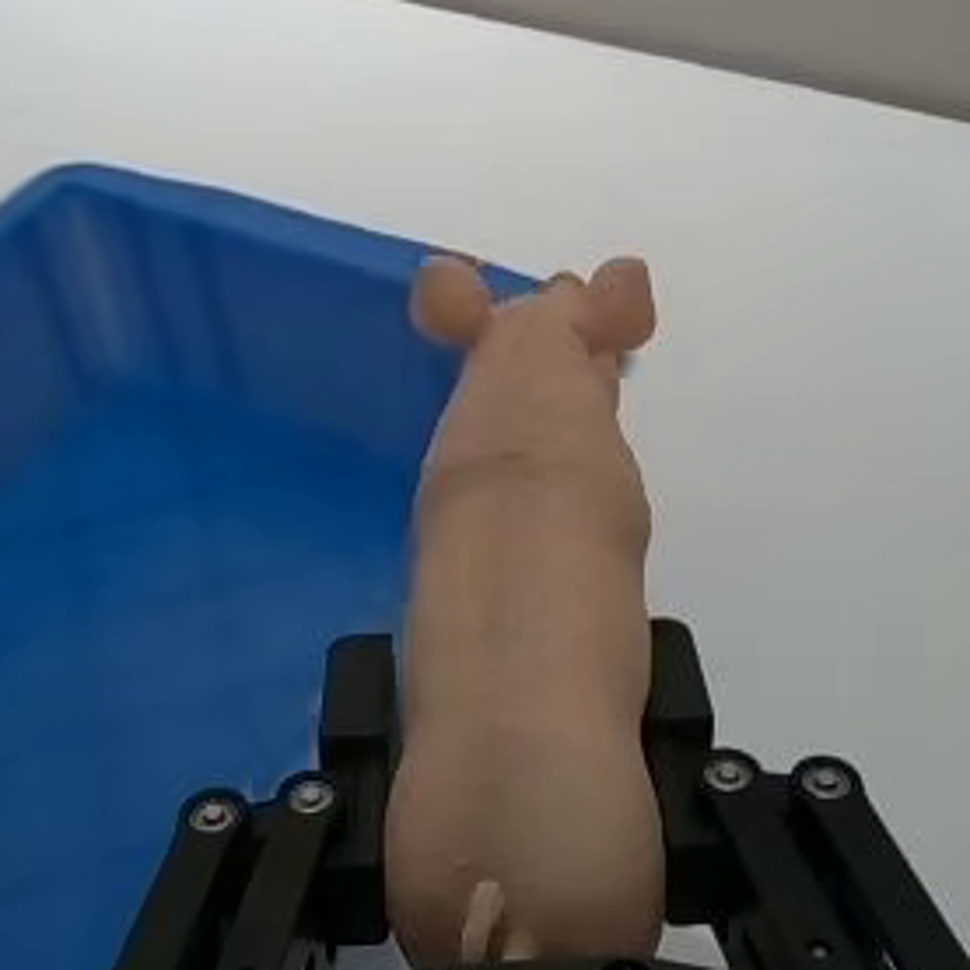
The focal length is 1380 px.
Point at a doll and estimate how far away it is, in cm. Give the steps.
Location: (530, 530)
Opposite edges: (407, 609), (646, 609)
Apparent size = 646 − 407 = 239 px
Actual size ≈ 2.7 cm
Depth = focal length × actual size ÷ apparent size = 1380 × 2.7 ÷ 239 = 15.6 cm
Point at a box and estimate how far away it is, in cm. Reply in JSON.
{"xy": [113, 239], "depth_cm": 39.3}
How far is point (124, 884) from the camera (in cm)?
30.0
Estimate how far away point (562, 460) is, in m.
0.17
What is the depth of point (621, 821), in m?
0.14
